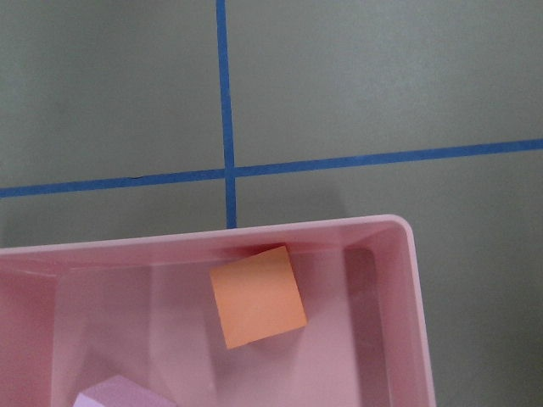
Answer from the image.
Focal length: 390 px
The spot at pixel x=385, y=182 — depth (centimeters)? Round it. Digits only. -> 37
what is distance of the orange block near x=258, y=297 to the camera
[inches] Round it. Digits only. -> 12
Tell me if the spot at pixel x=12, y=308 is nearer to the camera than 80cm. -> Yep
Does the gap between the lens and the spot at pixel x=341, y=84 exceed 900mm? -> Nope
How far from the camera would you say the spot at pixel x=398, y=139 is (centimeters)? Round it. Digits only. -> 37
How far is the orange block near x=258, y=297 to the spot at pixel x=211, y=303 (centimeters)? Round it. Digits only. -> 8
